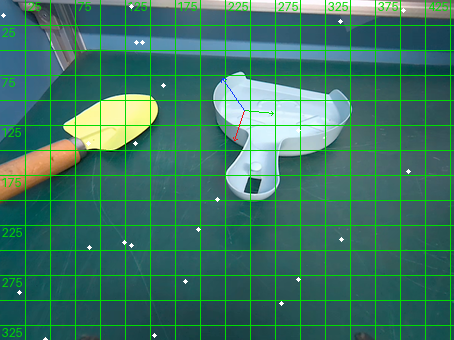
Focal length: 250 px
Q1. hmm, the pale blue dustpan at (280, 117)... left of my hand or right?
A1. right

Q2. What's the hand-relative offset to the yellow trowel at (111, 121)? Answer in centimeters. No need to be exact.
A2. left by 13 centimetres; up by 2 centimetres; forward by 21 centimetres

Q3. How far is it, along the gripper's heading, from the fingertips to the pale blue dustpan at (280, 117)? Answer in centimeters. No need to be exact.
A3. roughly 22 centimetres

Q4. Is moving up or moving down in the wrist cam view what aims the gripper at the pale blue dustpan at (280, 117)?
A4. up

